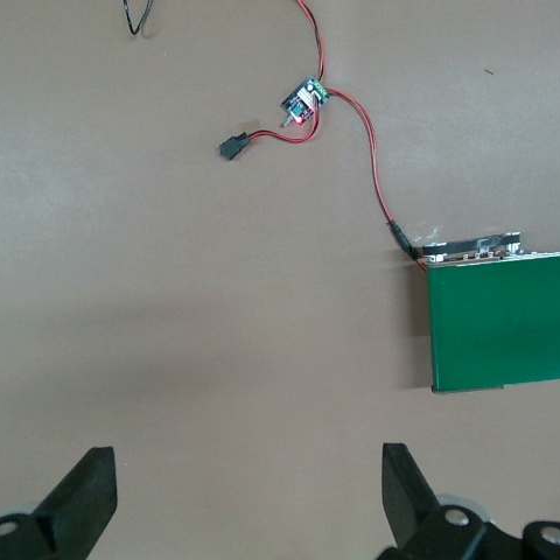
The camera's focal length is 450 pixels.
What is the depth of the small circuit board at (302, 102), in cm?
53.3
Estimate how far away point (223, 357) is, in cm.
60.7
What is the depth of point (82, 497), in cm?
12.4
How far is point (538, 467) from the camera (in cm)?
62.3
